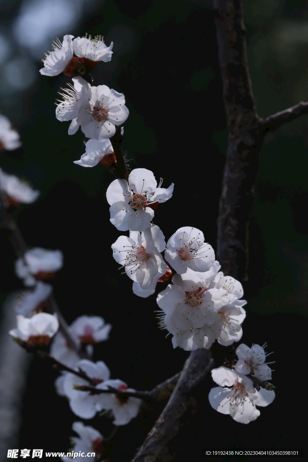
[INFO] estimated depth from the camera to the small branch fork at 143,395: 25.0 cm
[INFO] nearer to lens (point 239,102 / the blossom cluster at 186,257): The blossom cluster at 186,257
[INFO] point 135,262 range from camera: 18.1 cm
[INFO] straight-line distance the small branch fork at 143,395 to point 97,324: 10.8 cm
